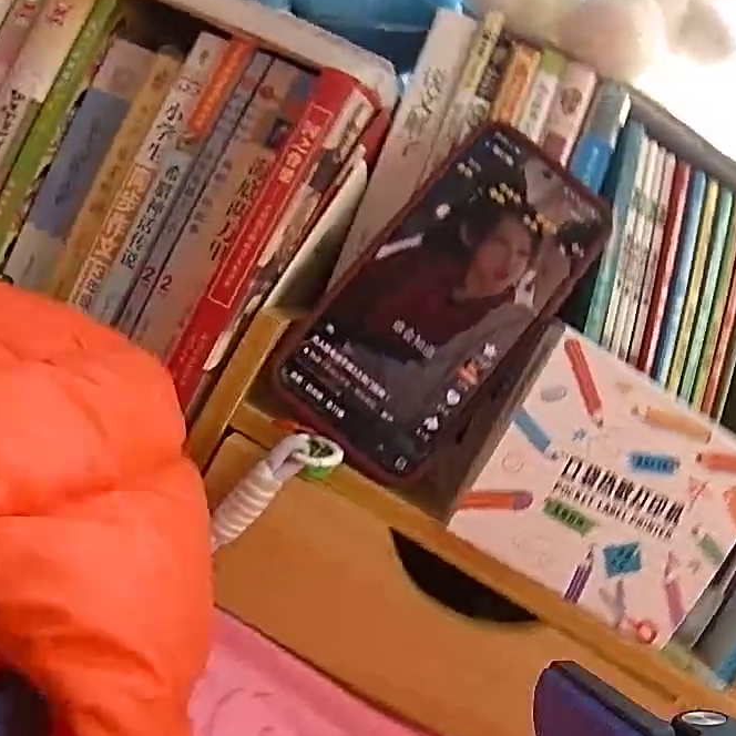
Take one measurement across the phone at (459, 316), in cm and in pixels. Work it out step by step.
Actual span ≈ 7.4 cm
Endpoints: (374, 241), (507, 358)
Apparent span = √((507 - 374)² + (358 - 241)²) = 177 px
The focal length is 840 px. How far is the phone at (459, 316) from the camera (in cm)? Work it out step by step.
Depth = focal length · actual span / apparent span = 840 · 7.4 / 177 = 35.1 cm
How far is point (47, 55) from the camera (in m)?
0.341
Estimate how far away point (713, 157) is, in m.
0.340
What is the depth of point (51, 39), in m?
0.339
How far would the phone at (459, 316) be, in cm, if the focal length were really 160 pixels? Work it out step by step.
Depth = focal length · actual span / apparent span = 160 · 7.4 / 177 = 6.7 cm
